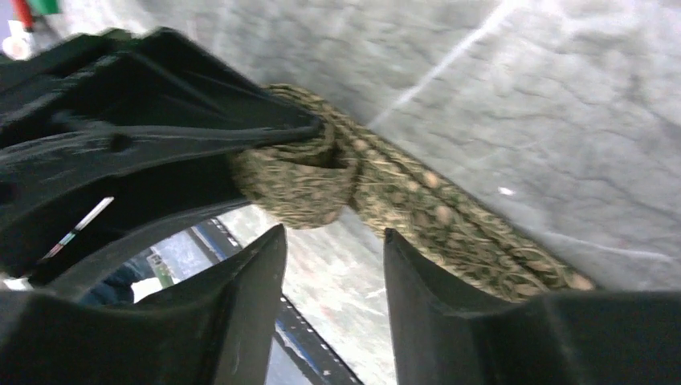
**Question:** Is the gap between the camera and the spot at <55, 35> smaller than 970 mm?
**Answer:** yes

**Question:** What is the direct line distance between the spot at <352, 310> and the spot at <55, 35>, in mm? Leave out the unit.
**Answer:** 628

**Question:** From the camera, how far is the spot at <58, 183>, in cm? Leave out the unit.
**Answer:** 11

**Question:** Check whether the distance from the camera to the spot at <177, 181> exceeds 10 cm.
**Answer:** yes

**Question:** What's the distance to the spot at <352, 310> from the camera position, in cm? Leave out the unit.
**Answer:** 25

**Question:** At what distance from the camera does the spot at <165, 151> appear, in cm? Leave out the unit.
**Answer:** 13

